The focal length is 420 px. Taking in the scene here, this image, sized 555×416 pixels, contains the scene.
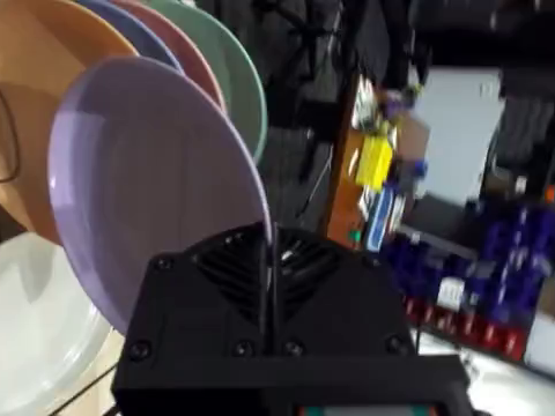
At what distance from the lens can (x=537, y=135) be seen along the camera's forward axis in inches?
128.51

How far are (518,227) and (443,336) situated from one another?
1511 millimetres

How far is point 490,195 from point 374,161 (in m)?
2.327

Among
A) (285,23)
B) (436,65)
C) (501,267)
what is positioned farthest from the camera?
(501,267)

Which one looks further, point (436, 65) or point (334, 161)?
point (436, 65)

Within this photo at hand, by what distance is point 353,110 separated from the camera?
139.1 cm

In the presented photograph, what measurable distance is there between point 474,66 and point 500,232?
4.378 ft

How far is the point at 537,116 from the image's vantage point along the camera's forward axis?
10.641 ft

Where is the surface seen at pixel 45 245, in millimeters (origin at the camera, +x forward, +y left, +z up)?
(365, 204, -33)

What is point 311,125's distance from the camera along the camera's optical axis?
1.572 m

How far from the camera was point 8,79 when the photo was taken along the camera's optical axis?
0.287m

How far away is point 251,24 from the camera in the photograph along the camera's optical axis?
2.173m

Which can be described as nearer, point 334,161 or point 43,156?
point 43,156

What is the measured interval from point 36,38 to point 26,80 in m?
0.032

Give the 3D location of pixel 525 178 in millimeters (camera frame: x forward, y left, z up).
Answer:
(3339, -1919, 230)

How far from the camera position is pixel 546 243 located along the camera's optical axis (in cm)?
332.9

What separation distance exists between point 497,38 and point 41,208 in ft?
11.089

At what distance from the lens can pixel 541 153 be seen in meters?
3.273

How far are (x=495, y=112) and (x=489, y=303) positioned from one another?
152.1 cm

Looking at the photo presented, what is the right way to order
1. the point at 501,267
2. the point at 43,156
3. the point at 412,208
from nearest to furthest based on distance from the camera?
the point at 43,156 → the point at 412,208 → the point at 501,267

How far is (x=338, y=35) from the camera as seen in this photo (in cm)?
264.2

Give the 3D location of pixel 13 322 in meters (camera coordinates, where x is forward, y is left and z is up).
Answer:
(0.363, 0.232, -0.101)
